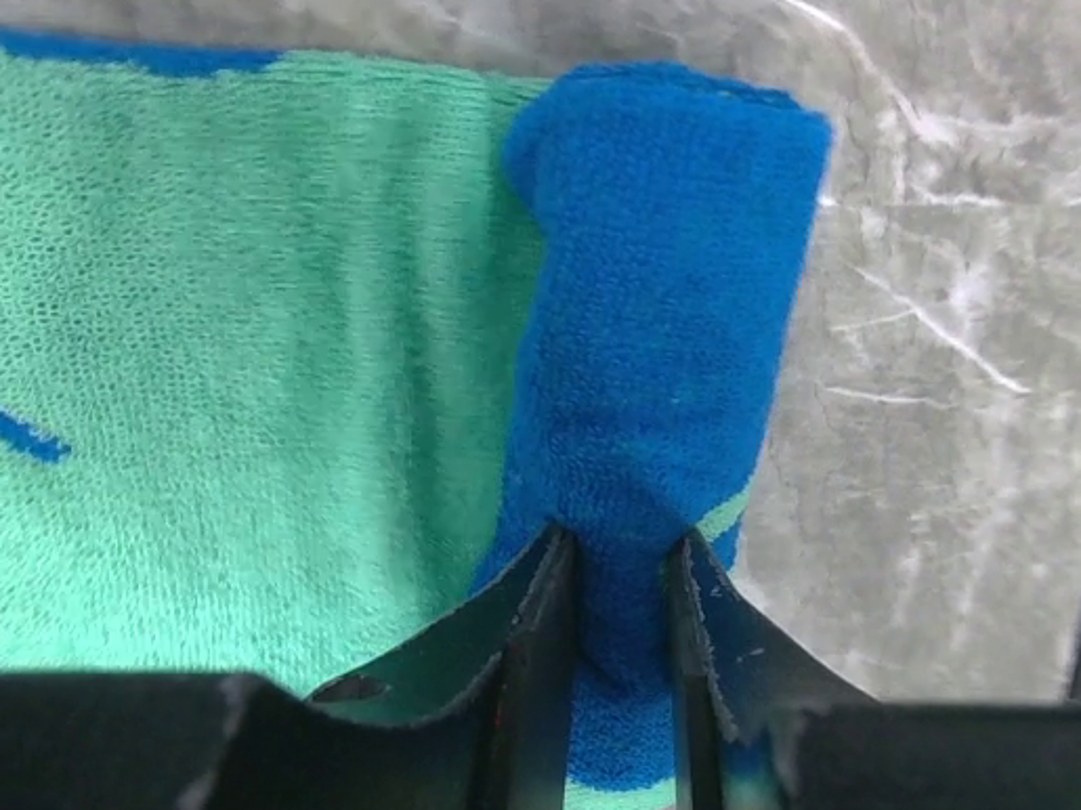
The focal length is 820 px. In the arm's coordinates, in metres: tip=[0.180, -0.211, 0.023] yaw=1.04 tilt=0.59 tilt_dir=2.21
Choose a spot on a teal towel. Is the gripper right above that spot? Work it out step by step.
Teal towel: at (263, 355)
Going straight down, the gripper lands at: (609, 501)
Offset right in the image ≈ -0.059 m
Offset up in the image ≈ 0.034 m
Image right, in the arm's axes = (cos(yaw), sin(yaw)) = (cos(1.04), sin(1.04)) = (0.506, 0.862)
Image up, in the arm's axes = (-sin(yaw), cos(yaw)) = (-0.862, 0.506)
Move = offset right × image right + offset up × image up = -0.059 × (0.506, 0.862) + 0.034 × (-0.862, 0.506) = (-0.059, -0.034) m
New position = tip + move = (0.180, -0.211) + (-0.059, -0.034) = (0.121, -0.245) m
Distance to move = √((-0.059)² + (-0.034)²) = 0.068 m
Lined up (within 0.02 m)? 0.068 ≥ 0.02, so no
